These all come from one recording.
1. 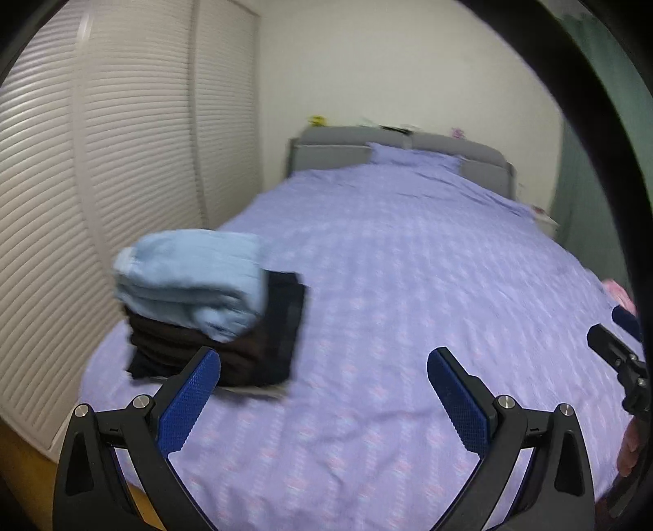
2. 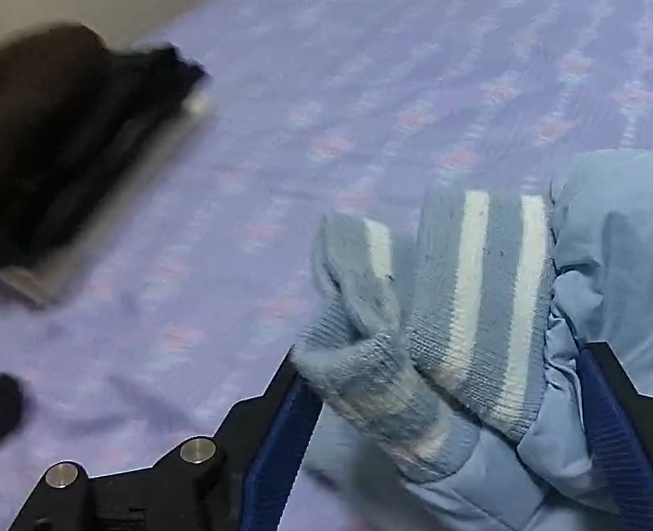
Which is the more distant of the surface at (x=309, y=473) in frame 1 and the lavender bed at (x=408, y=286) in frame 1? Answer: the lavender bed at (x=408, y=286) in frame 1
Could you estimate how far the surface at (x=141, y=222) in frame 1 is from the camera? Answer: 108.4 cm
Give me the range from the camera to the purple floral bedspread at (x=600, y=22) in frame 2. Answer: 39.1 cm
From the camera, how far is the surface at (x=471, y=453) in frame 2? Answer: 10.3 cm
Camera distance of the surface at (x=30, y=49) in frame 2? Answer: 37.2 cm
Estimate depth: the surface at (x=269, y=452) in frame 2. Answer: 8.3 cm
